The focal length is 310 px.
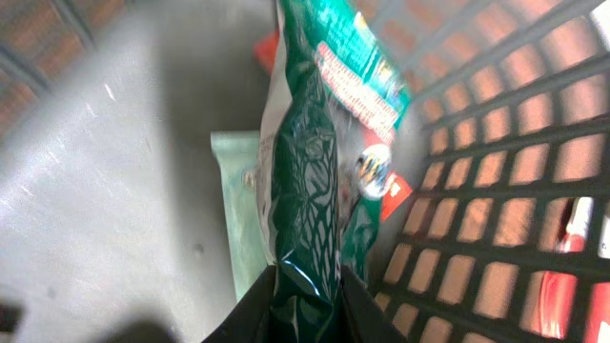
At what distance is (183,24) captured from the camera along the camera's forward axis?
0.223 metres

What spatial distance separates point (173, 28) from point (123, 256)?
16.0 cm

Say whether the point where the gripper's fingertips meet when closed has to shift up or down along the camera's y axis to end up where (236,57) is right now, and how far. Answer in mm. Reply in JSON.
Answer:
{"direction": "up", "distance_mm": 119}

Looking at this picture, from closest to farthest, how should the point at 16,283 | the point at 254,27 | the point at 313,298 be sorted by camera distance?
the point at 313,298
the point at 16,283
the point at 254,27

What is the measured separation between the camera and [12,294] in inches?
6.71

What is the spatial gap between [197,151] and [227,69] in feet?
0.215

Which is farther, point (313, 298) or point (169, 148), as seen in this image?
point (169, 148)

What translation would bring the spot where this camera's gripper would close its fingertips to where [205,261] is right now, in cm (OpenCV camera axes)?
(-6.6, 2.6, 10.7)

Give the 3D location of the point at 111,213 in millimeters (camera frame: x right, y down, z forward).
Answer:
(-125, 27, 195)

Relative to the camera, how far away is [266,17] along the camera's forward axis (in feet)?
0.805

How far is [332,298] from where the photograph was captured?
0.246ft

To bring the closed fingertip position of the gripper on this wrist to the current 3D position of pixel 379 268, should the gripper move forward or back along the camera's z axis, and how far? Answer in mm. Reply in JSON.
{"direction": "forward", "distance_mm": 131}

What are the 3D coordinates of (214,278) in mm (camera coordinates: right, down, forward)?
(-60, 70, 201)

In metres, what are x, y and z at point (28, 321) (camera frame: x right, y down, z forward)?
(-0.154, 0.083, 0.169)

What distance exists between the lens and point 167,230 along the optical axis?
200 millimetres

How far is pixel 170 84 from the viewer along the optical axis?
0.218 meters

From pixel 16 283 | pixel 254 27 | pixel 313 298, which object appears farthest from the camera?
pixel 254 27

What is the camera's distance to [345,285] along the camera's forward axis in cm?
7.9

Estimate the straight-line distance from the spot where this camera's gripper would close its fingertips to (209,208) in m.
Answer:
0.133

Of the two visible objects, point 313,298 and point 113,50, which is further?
point 113,50

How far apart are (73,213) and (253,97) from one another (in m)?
0.138

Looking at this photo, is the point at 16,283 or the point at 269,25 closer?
the point at 16,283

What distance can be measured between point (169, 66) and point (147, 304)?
0.521 feet

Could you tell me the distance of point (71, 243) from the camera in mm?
185

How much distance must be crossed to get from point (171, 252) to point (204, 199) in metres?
0.039

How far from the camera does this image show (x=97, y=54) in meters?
0.192

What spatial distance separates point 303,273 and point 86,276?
0.571 ft
